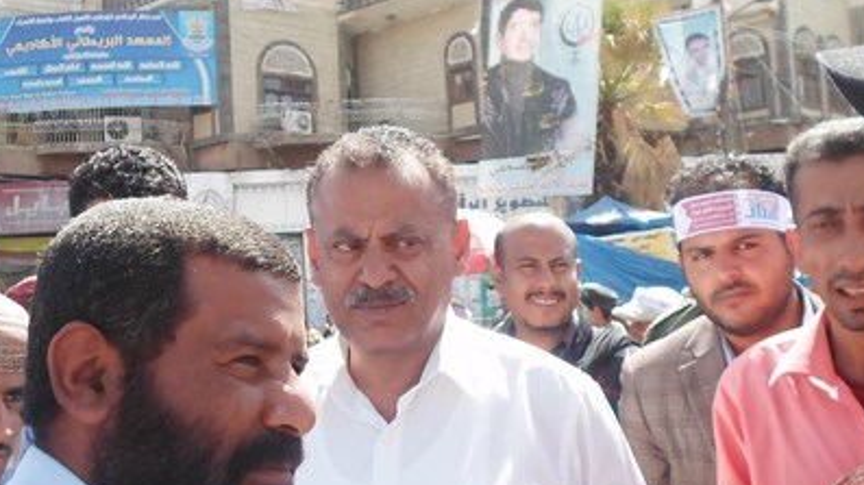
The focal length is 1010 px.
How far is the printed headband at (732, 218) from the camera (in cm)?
147.0
